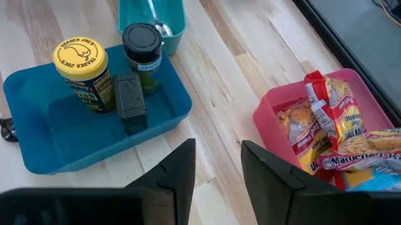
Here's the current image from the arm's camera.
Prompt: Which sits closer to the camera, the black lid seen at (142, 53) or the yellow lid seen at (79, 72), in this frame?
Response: the yellow lid

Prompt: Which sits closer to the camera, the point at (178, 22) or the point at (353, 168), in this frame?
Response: the point at (353, 168)

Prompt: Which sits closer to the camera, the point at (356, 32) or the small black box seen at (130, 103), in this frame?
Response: the small black box seen at (130, 103)

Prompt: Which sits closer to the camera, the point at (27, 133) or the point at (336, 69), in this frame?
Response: the point at (27, 133)

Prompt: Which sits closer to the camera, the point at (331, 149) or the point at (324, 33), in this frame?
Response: the point at (331, 149)

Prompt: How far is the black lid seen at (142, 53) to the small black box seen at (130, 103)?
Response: 58 millimeters

